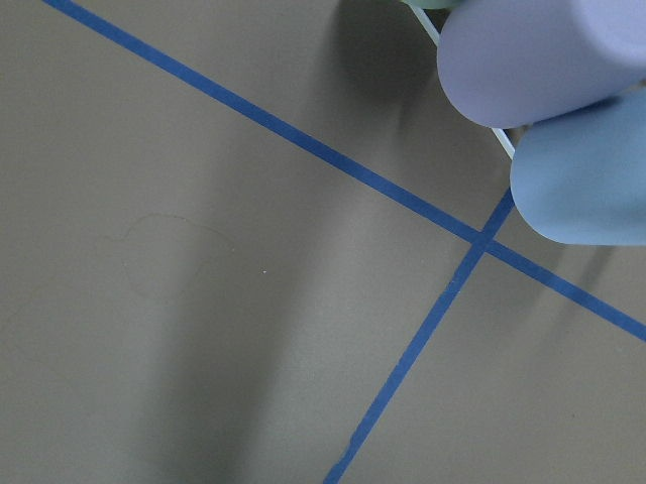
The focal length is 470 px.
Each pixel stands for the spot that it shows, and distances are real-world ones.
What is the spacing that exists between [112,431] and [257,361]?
134 mm

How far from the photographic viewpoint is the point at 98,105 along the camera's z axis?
1.106ft

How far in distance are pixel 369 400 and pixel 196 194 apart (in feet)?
0.659

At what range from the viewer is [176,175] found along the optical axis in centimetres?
34.0

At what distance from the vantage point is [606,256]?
322 mm

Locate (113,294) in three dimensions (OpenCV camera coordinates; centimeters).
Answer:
(-16.0, 4.2, 35.6)

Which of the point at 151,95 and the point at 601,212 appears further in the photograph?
the point at 151,95

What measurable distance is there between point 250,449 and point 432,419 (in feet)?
0.466

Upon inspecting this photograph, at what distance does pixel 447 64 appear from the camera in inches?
9.64

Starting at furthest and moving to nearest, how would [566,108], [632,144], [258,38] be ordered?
[258,38], [566,108], [632,144]

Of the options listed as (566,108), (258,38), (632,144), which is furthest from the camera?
(258,38)

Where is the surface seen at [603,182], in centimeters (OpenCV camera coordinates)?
(11.9, -2.5, 19.7)

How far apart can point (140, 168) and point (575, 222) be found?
0.932 ft

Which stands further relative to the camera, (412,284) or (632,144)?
(412,284)

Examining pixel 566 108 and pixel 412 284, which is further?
pixel 412 284

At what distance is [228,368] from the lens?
1.168 ft

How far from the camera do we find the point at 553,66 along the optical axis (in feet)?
0.595

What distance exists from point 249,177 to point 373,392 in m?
0.184

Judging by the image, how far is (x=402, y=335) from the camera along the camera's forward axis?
0.342 meters

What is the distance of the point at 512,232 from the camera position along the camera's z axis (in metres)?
0.325

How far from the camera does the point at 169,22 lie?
325 mm

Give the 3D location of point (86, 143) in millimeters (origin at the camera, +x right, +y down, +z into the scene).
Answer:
(-174, -71, 342)

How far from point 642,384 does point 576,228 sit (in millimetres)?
187
